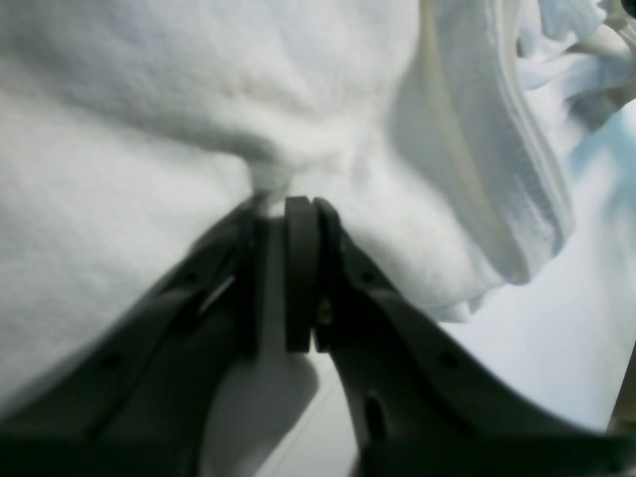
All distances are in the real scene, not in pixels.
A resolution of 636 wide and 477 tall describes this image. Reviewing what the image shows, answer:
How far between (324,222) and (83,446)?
0.240 ft

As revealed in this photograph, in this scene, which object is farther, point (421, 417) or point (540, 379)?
point (540, 379)

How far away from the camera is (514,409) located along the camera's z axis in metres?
0.055

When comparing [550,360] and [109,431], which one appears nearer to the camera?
[109,431]

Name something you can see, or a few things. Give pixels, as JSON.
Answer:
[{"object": "T-shirt", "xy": [52, 165]}]

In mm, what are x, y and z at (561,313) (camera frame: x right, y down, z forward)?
(149, 47, 236)

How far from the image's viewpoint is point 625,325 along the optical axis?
293 mm

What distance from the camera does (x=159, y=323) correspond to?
6.3cm

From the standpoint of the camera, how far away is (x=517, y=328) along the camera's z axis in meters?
0.206

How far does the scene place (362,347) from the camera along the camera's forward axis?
8.0 cm

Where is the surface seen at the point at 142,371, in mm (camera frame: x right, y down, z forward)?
(-28, 21, 55)

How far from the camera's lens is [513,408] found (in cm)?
5.5

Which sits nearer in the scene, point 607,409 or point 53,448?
point 53,448

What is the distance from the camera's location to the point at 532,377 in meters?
0.208

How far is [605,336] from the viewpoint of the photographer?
272 millimetres

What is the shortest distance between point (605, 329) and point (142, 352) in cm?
31.7

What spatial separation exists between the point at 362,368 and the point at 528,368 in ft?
0.558

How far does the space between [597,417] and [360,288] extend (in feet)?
0.841
